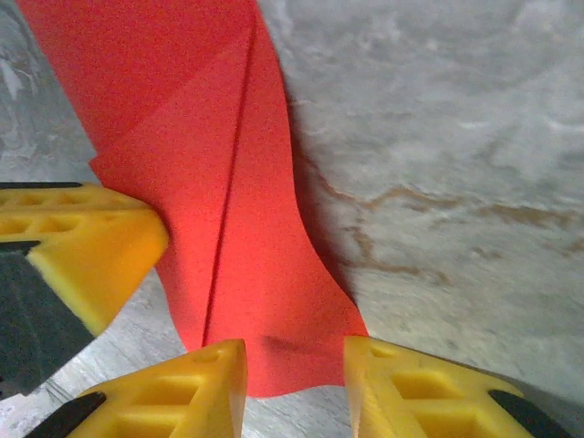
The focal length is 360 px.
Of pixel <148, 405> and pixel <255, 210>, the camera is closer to pixel <148, 405>.
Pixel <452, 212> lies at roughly 6.3 cm from the camera.
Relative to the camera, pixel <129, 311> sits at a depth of 19.4 cm.
